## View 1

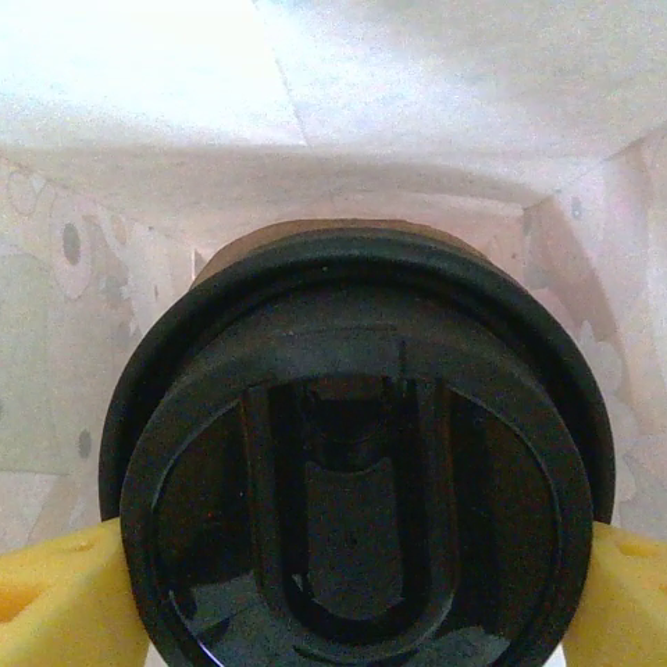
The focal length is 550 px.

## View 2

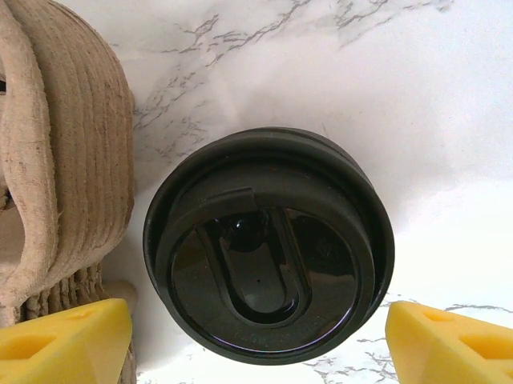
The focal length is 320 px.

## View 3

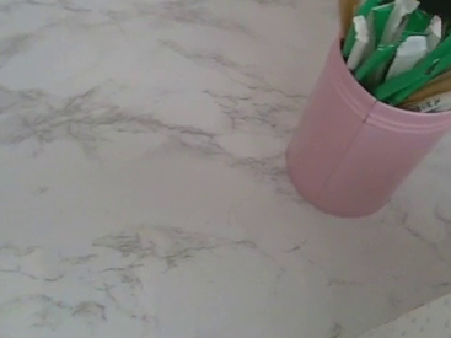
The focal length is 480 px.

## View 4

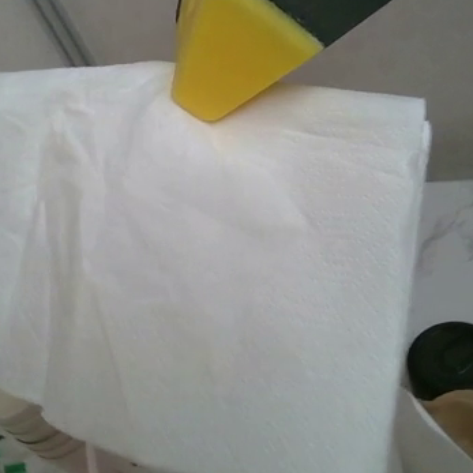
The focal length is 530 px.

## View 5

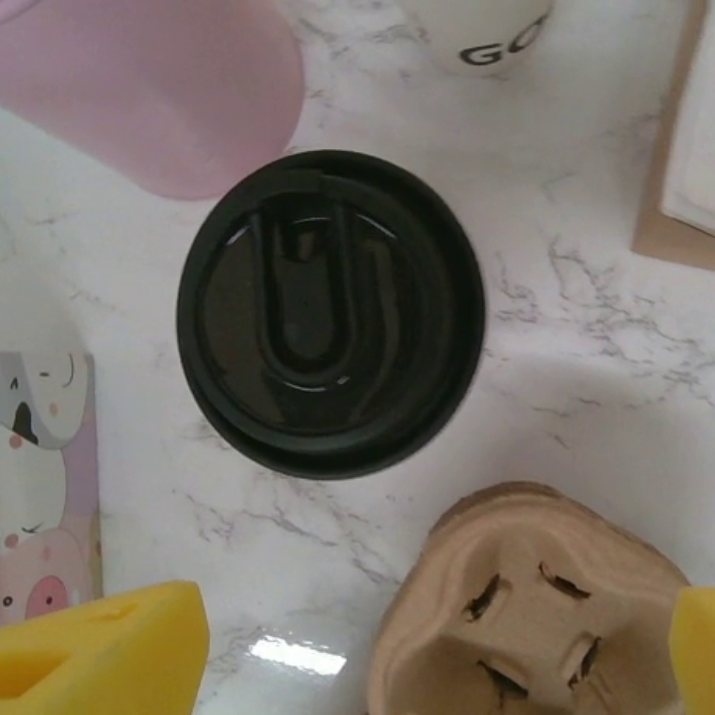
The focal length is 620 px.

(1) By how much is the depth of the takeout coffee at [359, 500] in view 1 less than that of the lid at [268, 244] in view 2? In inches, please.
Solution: 1.0 inches.
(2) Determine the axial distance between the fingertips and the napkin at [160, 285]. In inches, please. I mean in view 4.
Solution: About 2.0 inches.
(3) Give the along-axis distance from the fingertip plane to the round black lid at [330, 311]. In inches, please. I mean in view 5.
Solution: About 3.1 inches.
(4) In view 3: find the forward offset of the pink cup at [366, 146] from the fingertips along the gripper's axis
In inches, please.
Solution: About 8.8 inches.
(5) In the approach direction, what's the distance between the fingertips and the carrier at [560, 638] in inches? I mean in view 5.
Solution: About 4.0 inches.
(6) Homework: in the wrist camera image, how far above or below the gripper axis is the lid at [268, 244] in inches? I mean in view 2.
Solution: Up 0.6 inches.
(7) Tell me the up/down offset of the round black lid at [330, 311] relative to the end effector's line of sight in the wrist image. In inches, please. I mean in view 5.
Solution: Up 0.8 inches.
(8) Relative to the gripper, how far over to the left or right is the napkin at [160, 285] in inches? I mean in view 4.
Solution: Left 0.6 inches.
